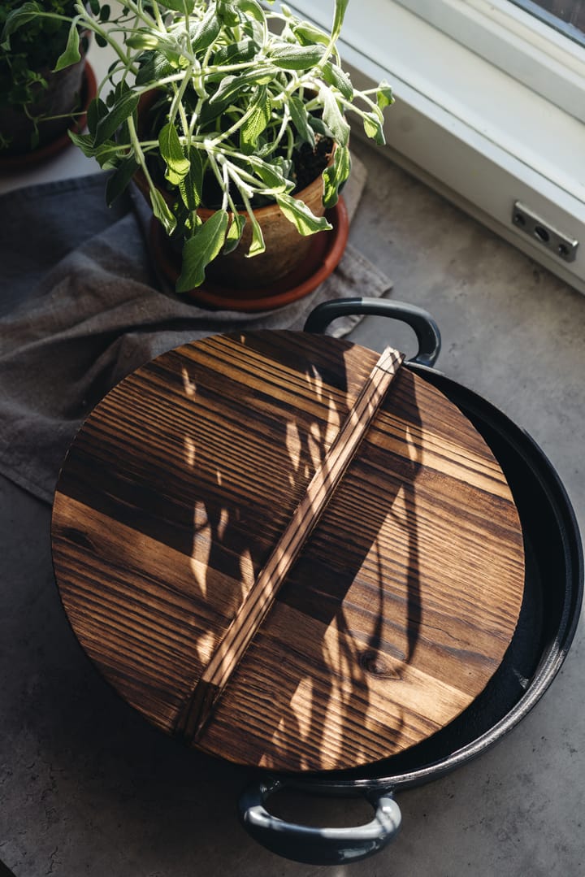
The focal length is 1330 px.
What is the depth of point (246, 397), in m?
0.92
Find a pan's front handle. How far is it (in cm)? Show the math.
Location: (318, 837)
Edges: (242, 822), (395, 835)
Size in pixels = sqrt((395 - 242)**2 + (835 - 822)**2) = 154 px
Physical size ~ 9.5 cm
Distance from the camera = focal length * physical size / size in pixels = 1330 * 9.5 / 154 = 82.0 cm
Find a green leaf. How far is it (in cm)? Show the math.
Location: (201, 251)
Edges: (179, 291), (223, 210)
Size in pixels = sqrt((223 - 179)**2 + (291 - 210)**2) = 92 px
Physical size ~ 5.9 cm
Distance from the camera = focal length * physical size / size in pixels = 1330 * 5.9 / 92 = 85.3 cm
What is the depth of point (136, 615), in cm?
85.2
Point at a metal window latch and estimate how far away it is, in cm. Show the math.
Location: (544, 232)
Edges: (512, 208), (575, 255)
Size in pixels = sqrt((575 - 512)**2 + (255 - 208)**2) = 79 px
Physical size ~ 6.6 cm
Distance from the camera = focal length * physical size / size in pixels = 1330 * 6.6 / 79 = 111.1 cm
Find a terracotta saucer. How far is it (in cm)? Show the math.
Location: (275, 290)
Edges: (173, 284), (341, 255)
Size in pixels = sqrt((341 - 173)**2 + (284 - 255)**2) = 170 px
Physical size ~ 13.9 cm
Distance from the camera = focal length * physical size / size in pixels = 1330 * 13.9 / 170 = 108.7 cm
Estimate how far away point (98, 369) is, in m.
1.08
